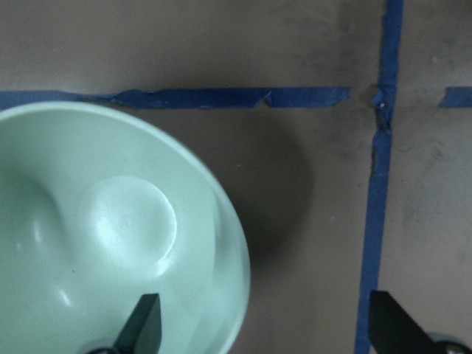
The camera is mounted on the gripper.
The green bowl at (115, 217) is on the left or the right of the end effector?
left

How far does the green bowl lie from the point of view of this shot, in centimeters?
about 18.1 cm

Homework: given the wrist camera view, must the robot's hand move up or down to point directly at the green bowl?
up

